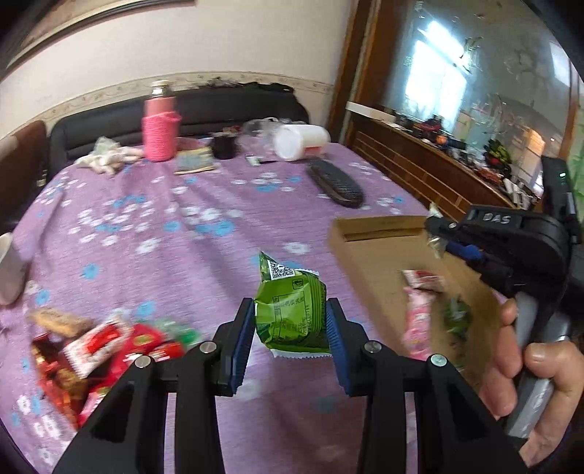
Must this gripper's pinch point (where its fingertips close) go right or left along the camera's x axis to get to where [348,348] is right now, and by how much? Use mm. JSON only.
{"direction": "right", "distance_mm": 23}

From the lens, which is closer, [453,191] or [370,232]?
[370,232]

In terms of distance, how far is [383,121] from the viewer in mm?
1064

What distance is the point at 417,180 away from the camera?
91.5 centimetres

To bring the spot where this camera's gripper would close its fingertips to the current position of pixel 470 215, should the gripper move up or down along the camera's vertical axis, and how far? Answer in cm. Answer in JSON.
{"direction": "up", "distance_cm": 5.6}

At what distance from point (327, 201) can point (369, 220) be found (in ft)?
0.345

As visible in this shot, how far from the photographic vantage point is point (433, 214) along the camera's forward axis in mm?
198

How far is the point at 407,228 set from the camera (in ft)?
1.102

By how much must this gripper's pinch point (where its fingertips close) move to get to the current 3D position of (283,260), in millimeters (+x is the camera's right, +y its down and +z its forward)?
(-8, -18, 128)

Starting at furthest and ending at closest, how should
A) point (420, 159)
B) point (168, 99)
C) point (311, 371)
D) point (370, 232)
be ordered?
point (420, 159) > point (168, 99) > point (370, 232) > point (311, 371)

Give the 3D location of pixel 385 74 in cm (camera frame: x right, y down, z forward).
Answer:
(63.9, -115.3, 108.0)

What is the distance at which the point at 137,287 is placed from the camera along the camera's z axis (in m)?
0.194

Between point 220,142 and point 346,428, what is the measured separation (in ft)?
1.721

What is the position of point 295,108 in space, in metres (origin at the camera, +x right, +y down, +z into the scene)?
(0.037, -0.954, 1.359)

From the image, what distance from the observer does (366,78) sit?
1.086 m

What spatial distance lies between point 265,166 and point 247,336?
1.367 ft

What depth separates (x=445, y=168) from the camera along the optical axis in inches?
30.12

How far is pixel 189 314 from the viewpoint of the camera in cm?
18.8

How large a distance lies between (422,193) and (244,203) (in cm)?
91.5

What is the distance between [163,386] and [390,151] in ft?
4.111

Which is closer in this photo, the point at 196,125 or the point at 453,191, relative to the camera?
the point at 453,191

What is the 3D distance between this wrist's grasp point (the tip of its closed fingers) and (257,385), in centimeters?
8.4

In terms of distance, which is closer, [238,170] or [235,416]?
[235,416]

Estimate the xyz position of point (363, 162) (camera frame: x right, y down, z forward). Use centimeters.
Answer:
(20.3, -23.3, 57.3)

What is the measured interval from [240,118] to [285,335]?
1463 millimetres

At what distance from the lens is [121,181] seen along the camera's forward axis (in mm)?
337

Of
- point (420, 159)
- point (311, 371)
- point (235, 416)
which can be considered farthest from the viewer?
point (420, 159)
